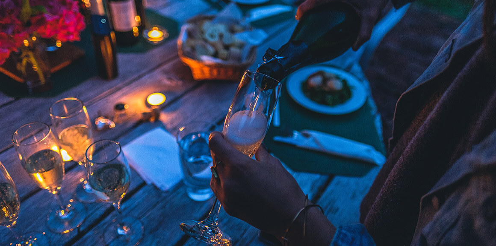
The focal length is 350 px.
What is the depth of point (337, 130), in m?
0.812
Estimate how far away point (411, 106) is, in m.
0.580
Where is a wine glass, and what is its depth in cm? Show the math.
Pixel: (47, 173)
Endpoints: (25, 124), (71, 230)
Apparent size = √((71 - 25)² + (230 - 124)²) = 116 px
True size ≈ 18.0 cm
Distance from the camera = focal length · true size / apparent size = 350 · 18.0 / 116 = 54.3 cm
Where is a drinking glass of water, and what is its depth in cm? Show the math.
Pixel: (196, 159)
Endpoints: (193, 121), (200, 201)
Apparent size = √((200 - 193)² + (201 - 121)²) = 80 px
True size ≈ 14.3 cm
Distance from the camera = focal length · true size / apparent size = 350 · 14.3 / 80 = 62.6 cm
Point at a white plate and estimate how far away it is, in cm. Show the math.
Pixel: (321, 108)
Endpoints: (287, 83), (366, 99)
Apparent size = √((366 - 287)² + (99 - 83)²) = 81 px
True size ≈ 20.4 cm
Distance from the camera = focal length · true size / apparent size = 350 · 20.4 / 81 = 88.1 cm
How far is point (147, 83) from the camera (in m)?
0.878
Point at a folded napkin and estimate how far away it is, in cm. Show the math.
Pixel: (334, 146)
Endpoints: (273, 137), (385, 156)
Apparent size = √((385 - 273)² + (156 - 137)²) = 114 px
True size ≈ 23.7 cm
Distance from the camera = focal length · true size / apparent size = 350 · 23.7 / 114 = 72.8 cm
